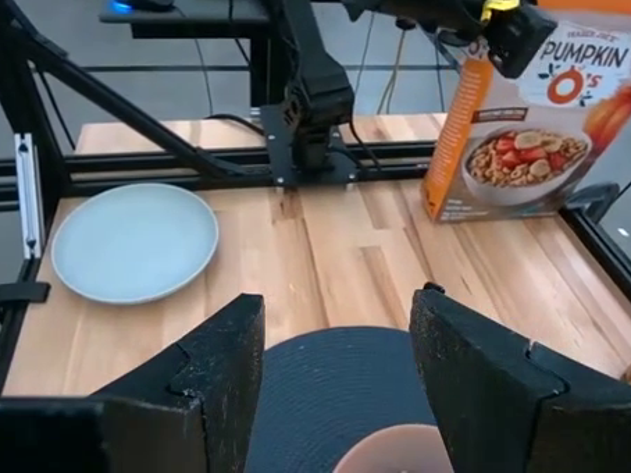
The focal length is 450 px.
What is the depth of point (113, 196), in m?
0.600
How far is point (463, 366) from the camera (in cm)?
7.8
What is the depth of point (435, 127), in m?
0.804
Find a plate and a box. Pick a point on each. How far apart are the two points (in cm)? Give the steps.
Plate: at (135, 241), depth ~ 56.8 cm
Box: at (531, 127), depth ~ 52.9 cm
Difference across the image ~ 50.2 cm
Depth difference = 56.8 - 52.9 = 3.9 cm
Straight-line distance = sqrt(difference across the image**2 + depth difference**2) = sqrt(50.2**2 + 3.9**2) = 50.4 cm
